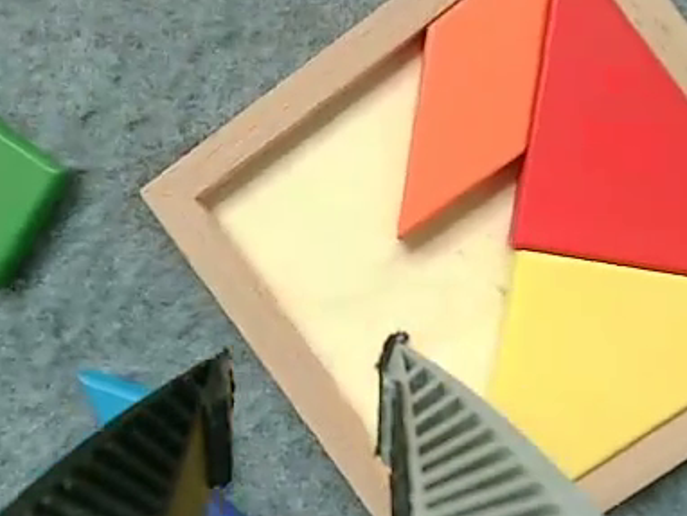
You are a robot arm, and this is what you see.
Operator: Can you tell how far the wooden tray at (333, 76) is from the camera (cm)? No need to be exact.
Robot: That's 19cm.
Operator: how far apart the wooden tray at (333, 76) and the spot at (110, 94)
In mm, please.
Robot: Around 57mm.
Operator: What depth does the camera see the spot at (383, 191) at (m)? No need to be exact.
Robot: Approximately 0.20m.
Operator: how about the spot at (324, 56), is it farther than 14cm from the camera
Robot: yes
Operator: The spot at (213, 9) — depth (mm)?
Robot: Roughly 198mm.
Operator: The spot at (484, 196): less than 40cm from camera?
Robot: yes
